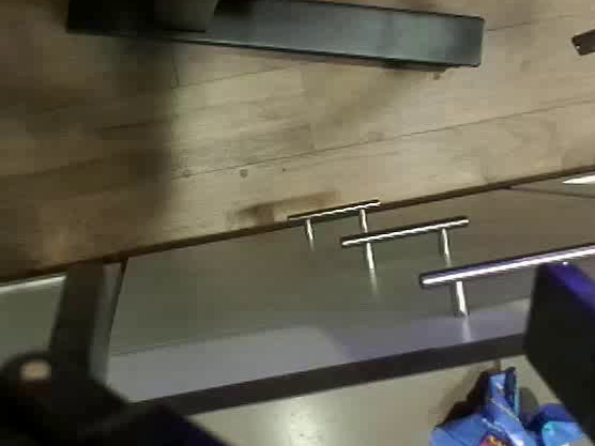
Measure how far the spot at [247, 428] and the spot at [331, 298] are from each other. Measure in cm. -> 26.4
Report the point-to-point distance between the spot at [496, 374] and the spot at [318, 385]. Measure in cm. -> 9.4
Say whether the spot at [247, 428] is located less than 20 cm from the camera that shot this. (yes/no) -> no
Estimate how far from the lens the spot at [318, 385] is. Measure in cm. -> 44.1
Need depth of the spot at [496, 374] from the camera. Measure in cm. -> 44.4
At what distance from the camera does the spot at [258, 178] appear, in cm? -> 138.4
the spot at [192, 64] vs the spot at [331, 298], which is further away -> spot at [192, 64]
